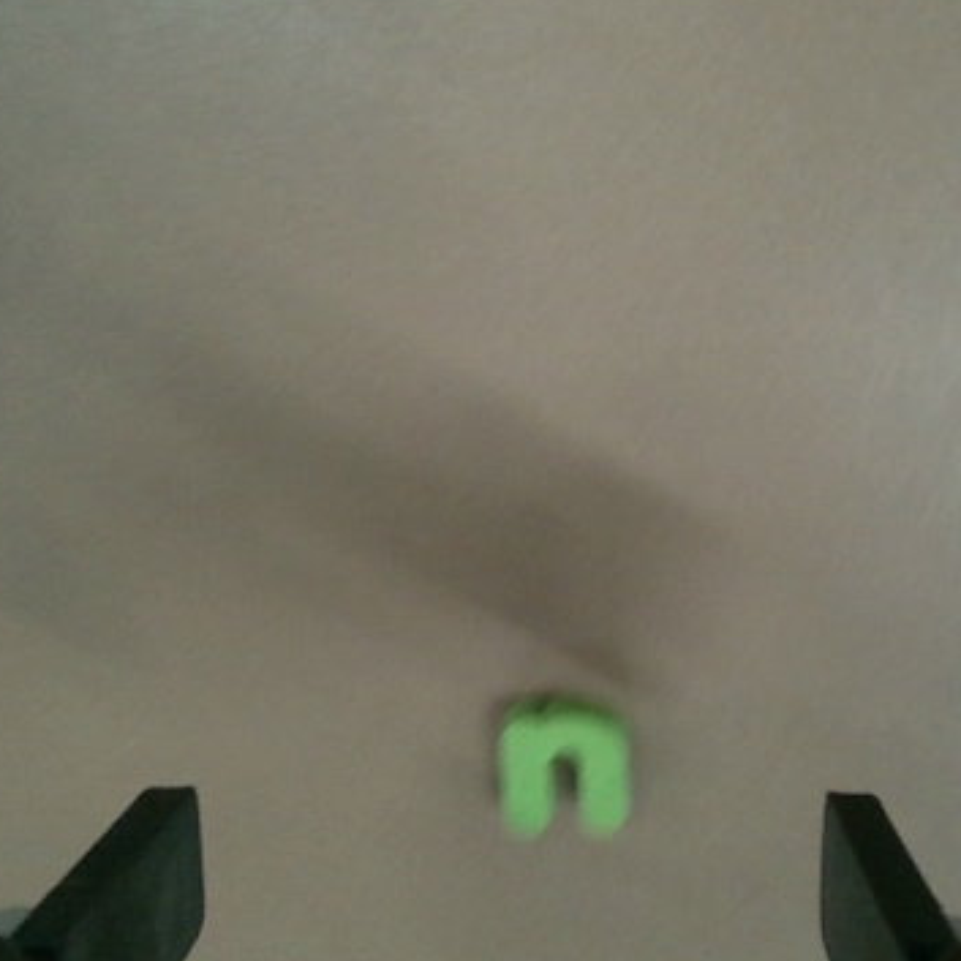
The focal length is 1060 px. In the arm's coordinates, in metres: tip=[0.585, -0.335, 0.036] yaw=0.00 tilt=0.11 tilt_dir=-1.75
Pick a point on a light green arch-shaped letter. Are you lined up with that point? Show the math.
Light green arch-shaped letter: at (554, 733)
Spot straight below the gripper: (525, 751)
Error right in the image ≈ 0.006 m
Error up in the image ≈ 0.004 m
Image right, in the arm's axes = (cos(yaw), sin(yaw)) = (cos(0.00), sin(0.00)) = (1.000, 0.000)
Image up, in the arm's axes = (-sin(yaw), cos(yaw)) = (0.000, 1.000)
Move = error right × image right + error up × image up = 0.006 × (1.000, 0.000) + 0.004 × (0.000, 1.000) = (0.006, 0.004) m
Goal = tip + move = (0.585, -0.335) + (0.006, 0.004) = (0.591, -0.331) m
Length of the move = √(0.006² + 0.004²) = 0.007 m
Lined up (within 0.02 m)? 0.007 < 0.02, so yes
